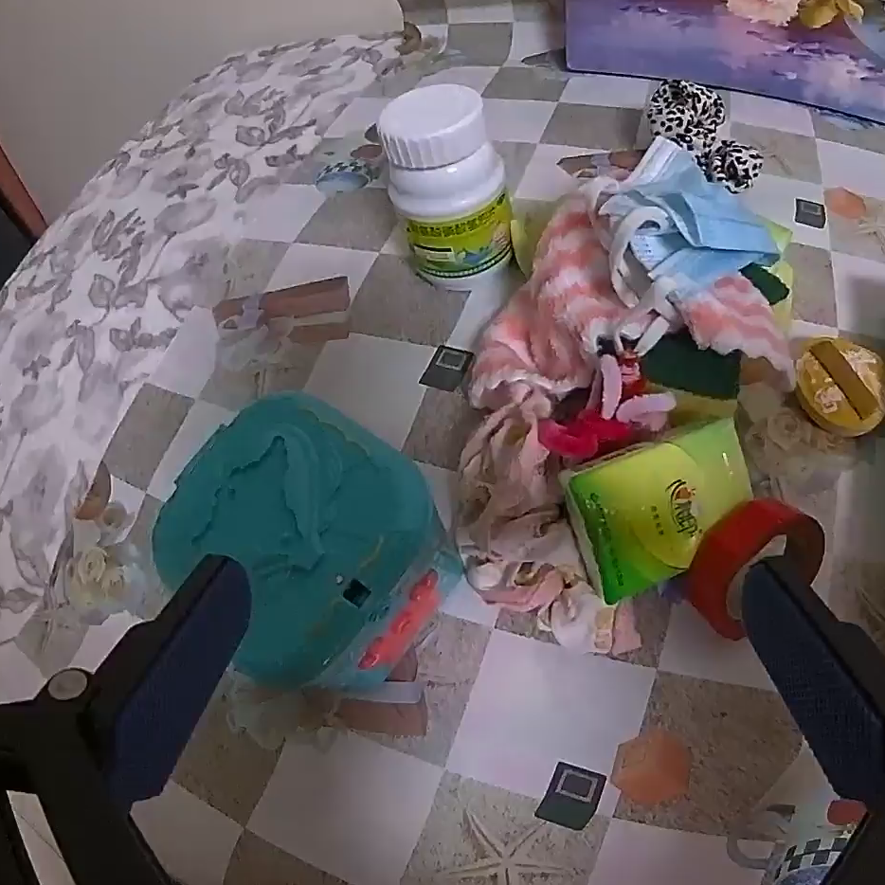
> Ignore everything else; how wide is the white pill bottle @ [449, 197] (inches)? Answer in a sentence.
A gripper closing on the white pill bottle @ [449, 197] needs an opening of about 2.2 inches.
